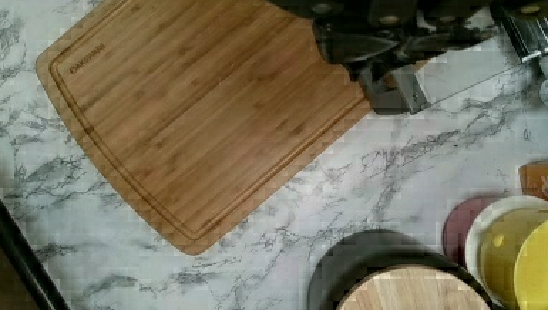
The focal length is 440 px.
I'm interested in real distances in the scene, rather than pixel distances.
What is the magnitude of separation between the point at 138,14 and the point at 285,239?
308mm

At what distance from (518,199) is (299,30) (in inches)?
11.42

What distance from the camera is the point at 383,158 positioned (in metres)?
0.507

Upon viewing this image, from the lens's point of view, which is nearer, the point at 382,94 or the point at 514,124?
the point at 382,94

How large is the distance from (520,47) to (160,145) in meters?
0.414

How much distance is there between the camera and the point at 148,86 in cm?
50.6

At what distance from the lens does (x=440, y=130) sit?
506 mm

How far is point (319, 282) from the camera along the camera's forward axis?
0.434 m

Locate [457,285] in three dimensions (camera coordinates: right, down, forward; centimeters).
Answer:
(14.0, 9.9, 33.3)

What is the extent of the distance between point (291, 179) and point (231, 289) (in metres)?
0.142

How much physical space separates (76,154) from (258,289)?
258 mm

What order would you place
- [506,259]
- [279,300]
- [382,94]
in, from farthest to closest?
1. [279,300]
2. [382,94]
3. [506,259]

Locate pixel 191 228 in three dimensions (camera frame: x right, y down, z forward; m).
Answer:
(-0.094, 0.083, 0.504)

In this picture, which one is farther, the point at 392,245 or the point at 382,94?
the point at 382,94

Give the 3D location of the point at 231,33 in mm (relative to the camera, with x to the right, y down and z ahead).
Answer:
(-49, -139, 503)

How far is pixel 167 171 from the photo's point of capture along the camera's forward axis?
0.505 meters

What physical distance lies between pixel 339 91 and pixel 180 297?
11.63 inches

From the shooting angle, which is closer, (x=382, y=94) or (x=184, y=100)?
(x=382, y=94)

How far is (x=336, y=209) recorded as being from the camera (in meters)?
0.507

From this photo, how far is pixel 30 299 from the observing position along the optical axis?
0.445 metres

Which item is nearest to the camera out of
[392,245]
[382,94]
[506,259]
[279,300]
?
[506,259]

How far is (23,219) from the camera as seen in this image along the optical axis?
50.9 centimetres

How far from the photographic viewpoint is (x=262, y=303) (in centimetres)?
50.2
